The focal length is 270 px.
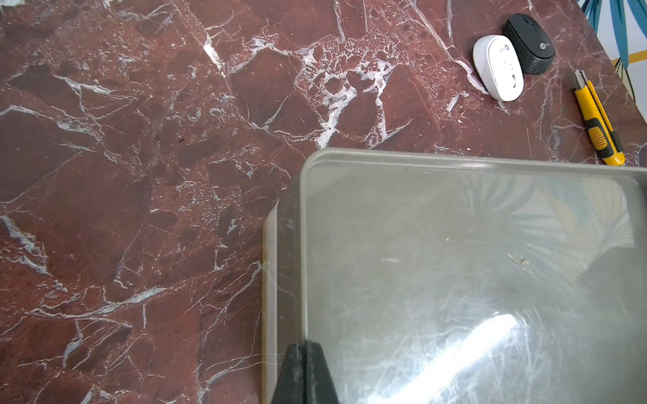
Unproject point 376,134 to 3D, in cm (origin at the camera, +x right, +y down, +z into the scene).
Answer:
(6.9, -8.3, 36.7)

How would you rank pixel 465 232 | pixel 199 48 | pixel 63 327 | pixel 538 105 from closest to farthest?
1. pixel 465 232
2. pixel 63 327
3. pixel 199 48
4. pixel 538 105

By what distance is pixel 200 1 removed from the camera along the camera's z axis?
325mm

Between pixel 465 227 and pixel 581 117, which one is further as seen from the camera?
pixel 581 117

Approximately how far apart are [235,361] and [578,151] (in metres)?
0.587

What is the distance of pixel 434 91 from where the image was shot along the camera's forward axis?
406mm

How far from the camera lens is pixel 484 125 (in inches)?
16.63

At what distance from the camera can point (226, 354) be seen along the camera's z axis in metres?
0.277

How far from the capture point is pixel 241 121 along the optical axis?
1.041 ft

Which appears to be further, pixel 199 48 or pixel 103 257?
pixel 199 48

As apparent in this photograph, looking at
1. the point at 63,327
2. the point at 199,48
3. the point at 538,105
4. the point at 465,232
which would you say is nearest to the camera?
the point at 465,232

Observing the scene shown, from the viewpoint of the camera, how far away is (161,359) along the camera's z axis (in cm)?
25.9

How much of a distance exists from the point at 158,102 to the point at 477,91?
443 millimetres

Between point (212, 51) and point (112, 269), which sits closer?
point (112, 269)

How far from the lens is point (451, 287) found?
150 mm

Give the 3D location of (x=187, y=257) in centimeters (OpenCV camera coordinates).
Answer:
(-14.5, 5.5, 27.9)

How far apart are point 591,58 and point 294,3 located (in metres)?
0.536

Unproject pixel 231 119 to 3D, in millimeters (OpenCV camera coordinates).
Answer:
(-109, -91, 314)

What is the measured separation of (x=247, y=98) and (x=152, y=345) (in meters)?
0.271

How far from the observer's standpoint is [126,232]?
0.266 meters

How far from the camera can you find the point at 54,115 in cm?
26.2

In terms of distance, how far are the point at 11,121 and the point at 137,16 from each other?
0.548ft

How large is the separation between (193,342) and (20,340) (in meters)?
0.152
